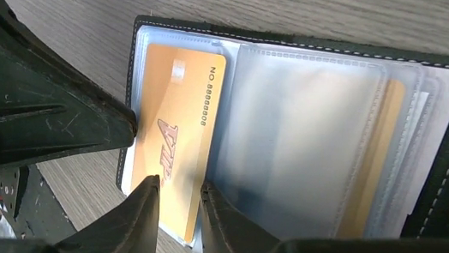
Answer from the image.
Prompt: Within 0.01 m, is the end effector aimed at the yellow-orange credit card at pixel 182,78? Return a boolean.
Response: false

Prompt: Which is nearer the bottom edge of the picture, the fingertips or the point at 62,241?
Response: the point at 62,241

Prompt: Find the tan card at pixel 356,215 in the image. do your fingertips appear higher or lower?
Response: higher

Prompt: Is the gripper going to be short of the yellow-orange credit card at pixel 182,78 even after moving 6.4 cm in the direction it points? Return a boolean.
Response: false

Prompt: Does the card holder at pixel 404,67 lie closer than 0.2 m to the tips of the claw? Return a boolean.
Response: true

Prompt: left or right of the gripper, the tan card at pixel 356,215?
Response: right

